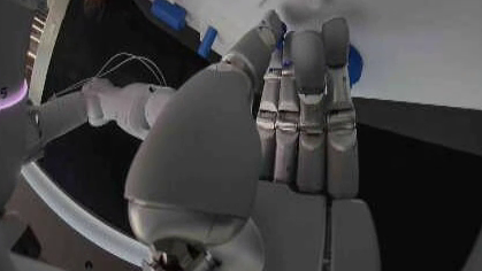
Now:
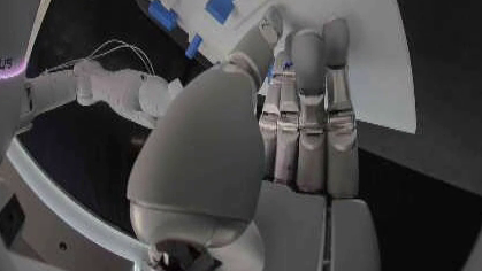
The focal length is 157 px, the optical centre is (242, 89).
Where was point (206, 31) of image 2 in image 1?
[221, 18]
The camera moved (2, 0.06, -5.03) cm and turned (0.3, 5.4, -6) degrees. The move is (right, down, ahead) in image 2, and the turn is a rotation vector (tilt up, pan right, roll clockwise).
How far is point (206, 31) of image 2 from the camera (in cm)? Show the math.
Match in image 1: (221, 18)
Lens distortion: too large to triangulate
Depth: about 24.9 cm
